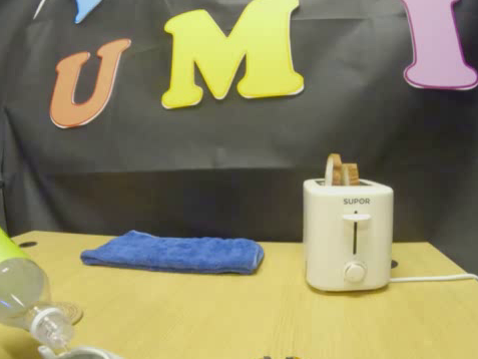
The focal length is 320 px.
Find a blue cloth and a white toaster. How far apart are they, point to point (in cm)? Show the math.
Blue cloth: at (143, 251), depth ≈ 58.1 cm
White toaster: at (348, 211), depth ≈ 41.6 cm
Difference across the image ≈ 36.7 cm
Depth difference = 58.1 − 41.6 = 16.5 cm
Distance = √(difference across the image² + depth difference²) = √(36.7² + 16.5²) = 40.2 cm
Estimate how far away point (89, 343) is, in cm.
28.8
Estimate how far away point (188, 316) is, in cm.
38.0
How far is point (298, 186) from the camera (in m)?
0.661
